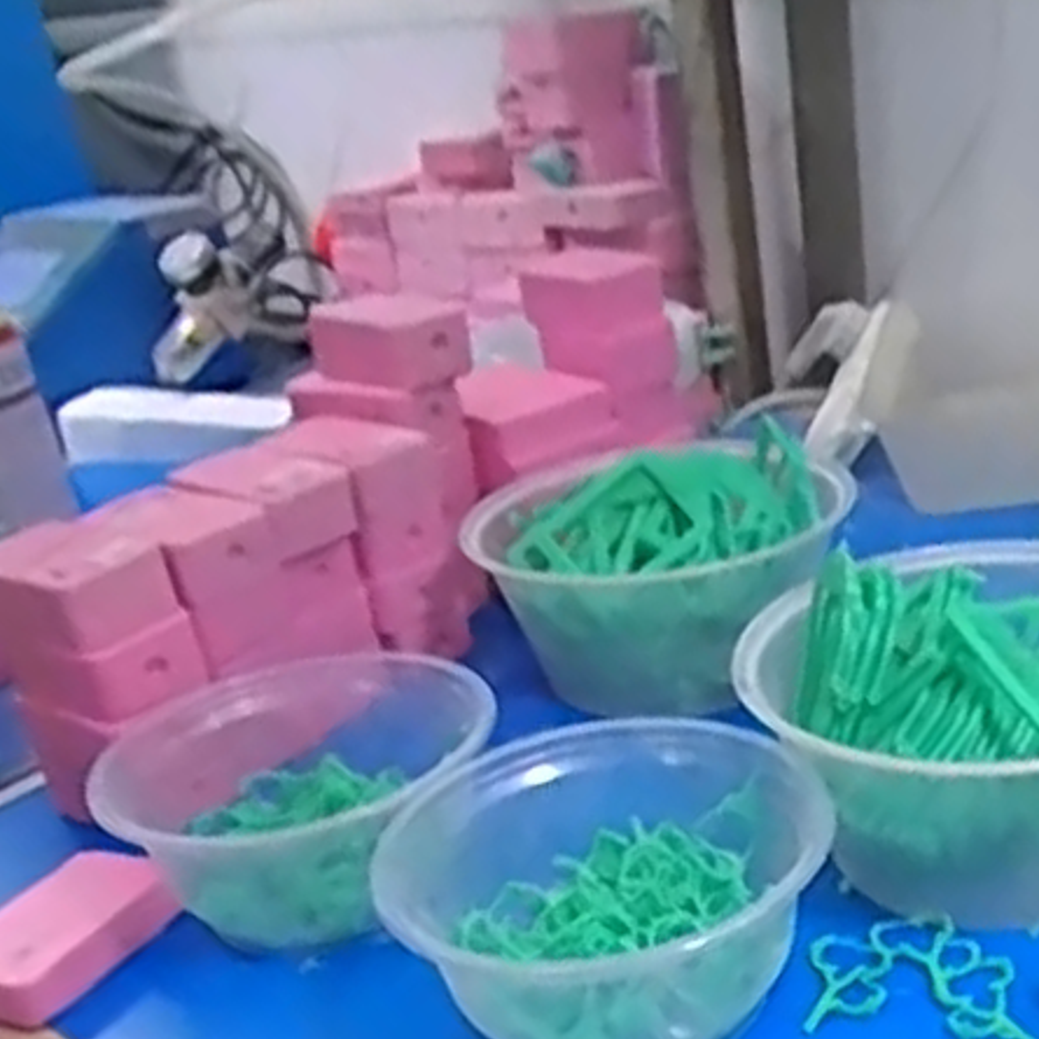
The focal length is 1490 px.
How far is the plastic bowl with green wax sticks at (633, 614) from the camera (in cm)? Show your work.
Opposite edges: (459, 530), (833, 543)
True span ≈ 16.5 cm
Span in pixels = sqrt((833 - 459)^2 + (543 - 530)^2) = 374 px
Distance from the camera = focal length * true span / span in pixels = 1490 * 16.5 / 374 = 65.7 cm
